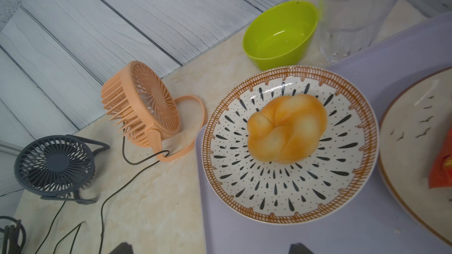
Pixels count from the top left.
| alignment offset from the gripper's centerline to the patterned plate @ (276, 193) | right: 3.2 inches, down: 2.1 inches |
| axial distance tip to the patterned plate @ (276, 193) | 4.1 inches |
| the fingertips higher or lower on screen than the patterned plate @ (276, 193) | lower |
